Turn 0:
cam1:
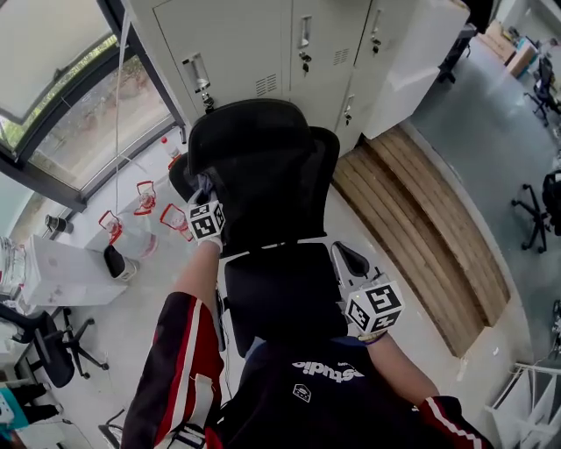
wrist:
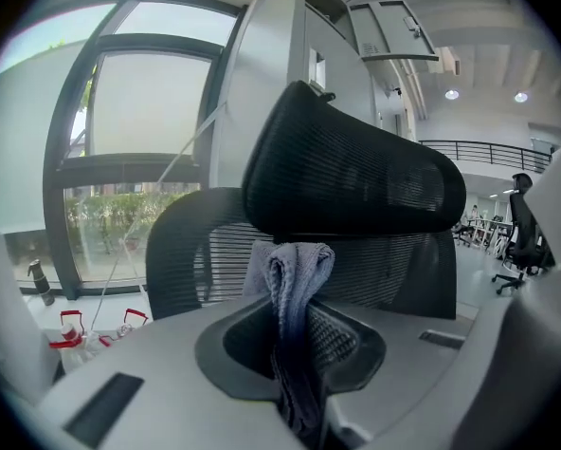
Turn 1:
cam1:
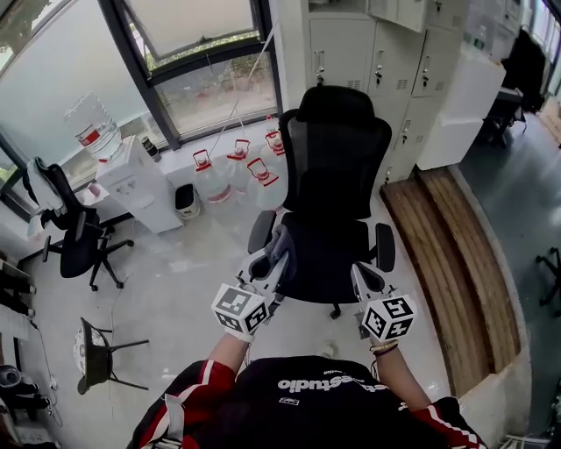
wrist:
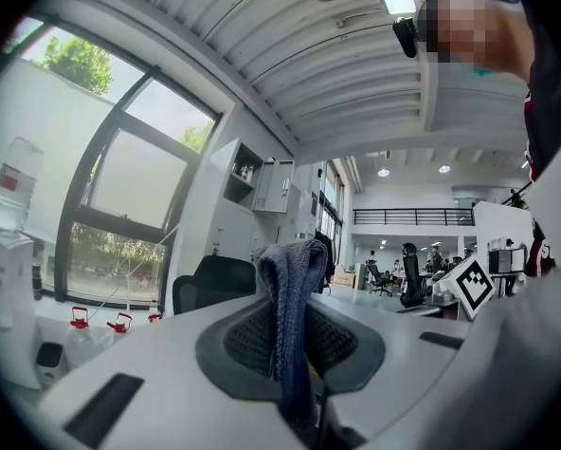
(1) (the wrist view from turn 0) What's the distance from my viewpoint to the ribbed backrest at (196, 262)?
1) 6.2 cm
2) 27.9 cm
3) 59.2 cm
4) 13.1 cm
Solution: 4)
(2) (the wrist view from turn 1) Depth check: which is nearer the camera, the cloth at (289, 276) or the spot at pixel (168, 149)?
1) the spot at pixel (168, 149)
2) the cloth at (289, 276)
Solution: 2)
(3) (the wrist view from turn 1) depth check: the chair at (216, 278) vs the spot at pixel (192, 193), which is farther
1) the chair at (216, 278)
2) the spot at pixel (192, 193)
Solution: 2)
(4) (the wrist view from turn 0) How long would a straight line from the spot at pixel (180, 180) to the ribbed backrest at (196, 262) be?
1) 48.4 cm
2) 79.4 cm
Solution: 2)
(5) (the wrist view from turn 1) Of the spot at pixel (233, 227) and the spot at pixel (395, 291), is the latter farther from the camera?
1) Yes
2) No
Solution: 1)
